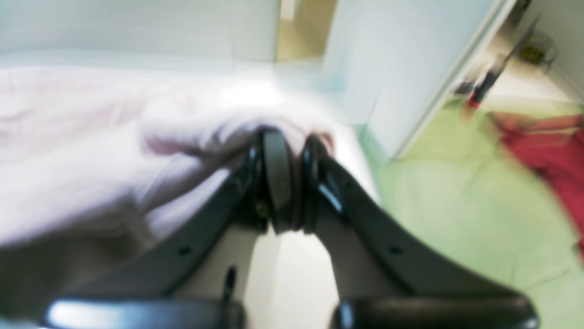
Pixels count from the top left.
I want to know how far the green floor at [456, 205] is from the camera. Measure in mm. -> 417 mm
From the camera, how far is the spot at [367, 79], in mm? -> 506 mm
distance camera the spot at [411, 217]
Measure in mm. -> 390 mm
the depth at the spot at [276, 301], in mm? -> 291 mm
How much distance separates the camera from the spot at [418, 45], in mm? -> 370 mm
Depth estimate for the spot at [572, 273], please. Measure in mm. -> 362 mm
distance from camera to the spot at [529, 173], in mm? -> 496 mm
Say the depth of the spot at [367, 210]. Measure in mm. -> 72 mm
